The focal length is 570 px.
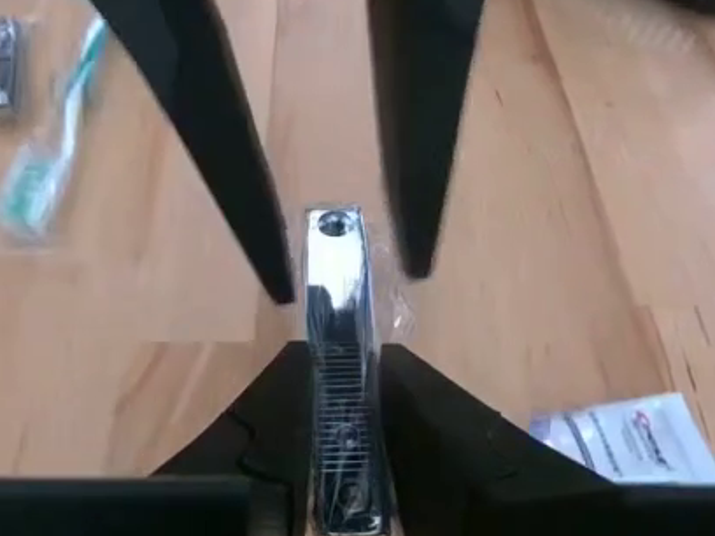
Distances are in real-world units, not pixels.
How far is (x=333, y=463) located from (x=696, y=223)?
8.09 inches

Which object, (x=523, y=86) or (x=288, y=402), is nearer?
(x=288, y=402)

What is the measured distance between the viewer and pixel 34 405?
0.603 feet

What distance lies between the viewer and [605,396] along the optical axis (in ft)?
0.645

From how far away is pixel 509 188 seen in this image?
0.798ft

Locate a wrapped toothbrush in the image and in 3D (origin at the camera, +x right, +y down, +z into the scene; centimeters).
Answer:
(44,142), at (-14.4, -5.8, 24.7)

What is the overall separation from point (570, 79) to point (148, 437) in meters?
0.245

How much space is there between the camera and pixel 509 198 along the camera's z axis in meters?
0.240

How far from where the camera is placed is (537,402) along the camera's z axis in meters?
0.194

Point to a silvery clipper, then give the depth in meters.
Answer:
[337,361], 0.104 meters

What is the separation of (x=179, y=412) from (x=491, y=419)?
138 mm

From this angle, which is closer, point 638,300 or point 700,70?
point 638,300

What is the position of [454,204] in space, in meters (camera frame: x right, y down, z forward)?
(0.039, -0.026, 0.238)

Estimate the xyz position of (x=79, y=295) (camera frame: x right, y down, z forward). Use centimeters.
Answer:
(-10.6, 1.0, 20.7)

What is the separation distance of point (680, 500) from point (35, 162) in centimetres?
26.2

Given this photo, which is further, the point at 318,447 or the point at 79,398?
the point at 79,398

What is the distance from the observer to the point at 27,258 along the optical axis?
0.215 meters

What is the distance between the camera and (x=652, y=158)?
0.255 m

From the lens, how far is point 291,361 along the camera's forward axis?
0.095m
